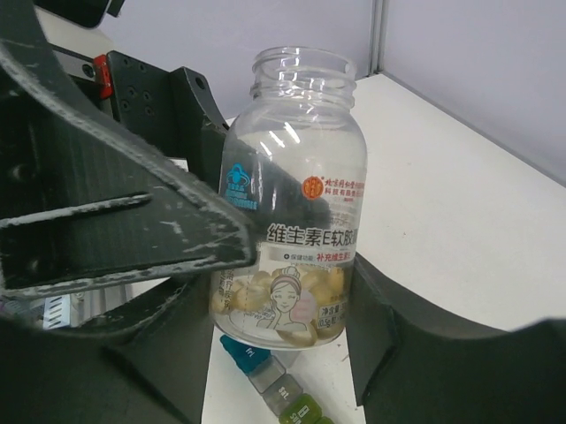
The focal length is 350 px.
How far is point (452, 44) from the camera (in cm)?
70.7
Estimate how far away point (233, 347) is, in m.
0.41
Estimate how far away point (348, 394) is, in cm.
38.2
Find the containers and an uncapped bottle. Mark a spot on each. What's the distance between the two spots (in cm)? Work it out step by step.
Containers: pixel (265, 371), depth: about 38.6 cm
Uncapped bottle: pixel (295, 177), depth: about 10.1 cm
Offset across the image: about 18.9 cm
Depth offset = 38.6 - 10.1 = 28.5 cm
Straight-line distance = sqrt(offset across the image^2 + depth offset^2) = sqrt(18.9^2 + 28.5^2) = 34.2 cm
